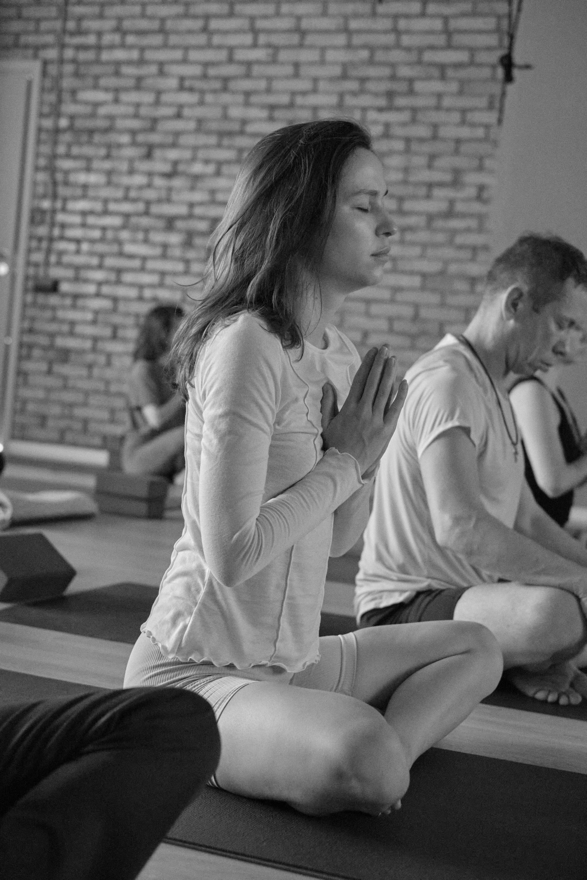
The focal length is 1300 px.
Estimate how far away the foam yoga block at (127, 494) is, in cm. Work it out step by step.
Endpoints: (95, 490), (165, 498)
Real span ≈ 27.9 cm
Span in the image = √((165 - 95)² + (498 - 490)²) = 70 px
Depth = focal length × real span / span in the image = 1300 × 27.9 / 70 = 518.1 cm
